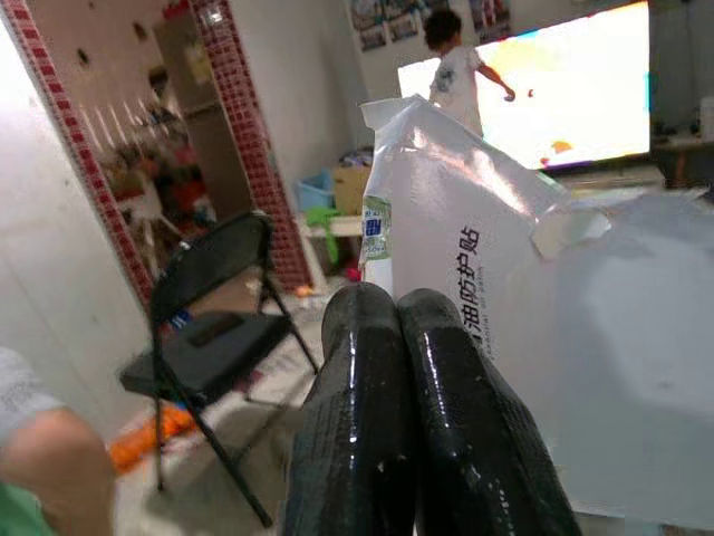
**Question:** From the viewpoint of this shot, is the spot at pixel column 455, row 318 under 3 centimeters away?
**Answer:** No

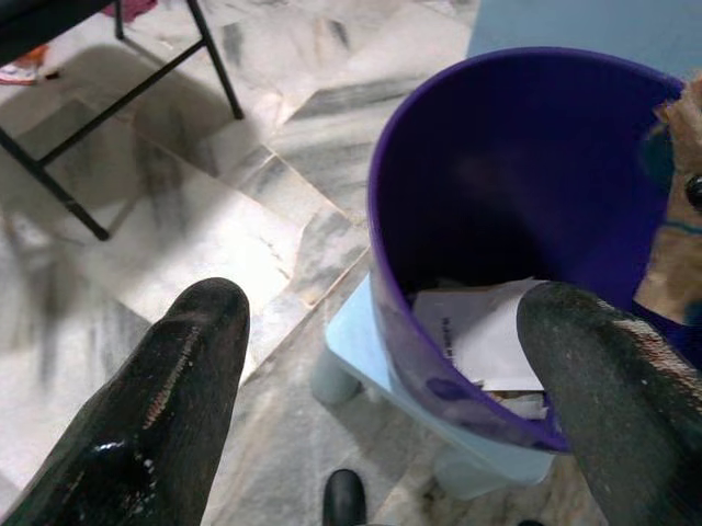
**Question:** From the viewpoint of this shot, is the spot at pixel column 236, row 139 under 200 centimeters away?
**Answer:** Yes

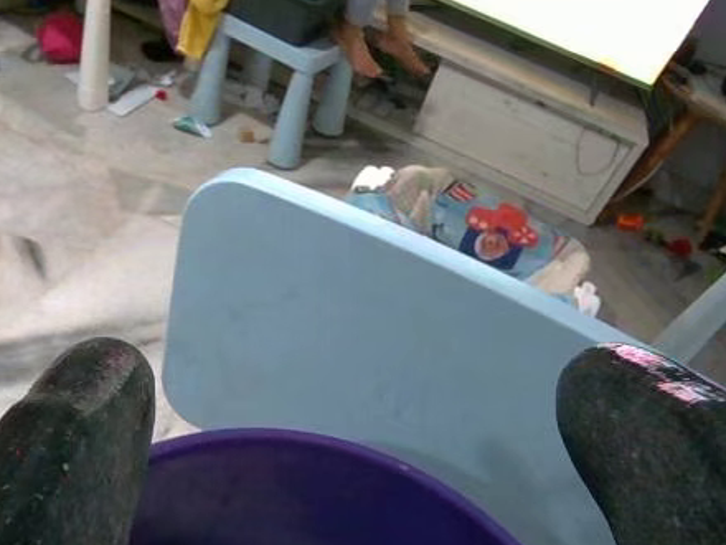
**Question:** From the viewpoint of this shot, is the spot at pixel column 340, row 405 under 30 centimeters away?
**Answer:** No

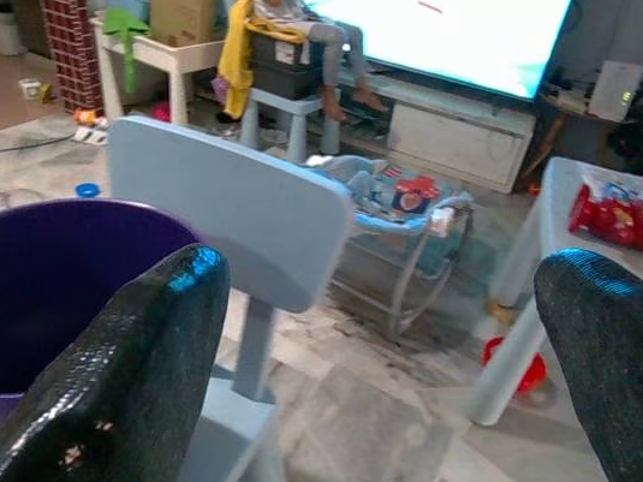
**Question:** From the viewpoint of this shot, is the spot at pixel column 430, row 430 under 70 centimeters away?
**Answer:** No

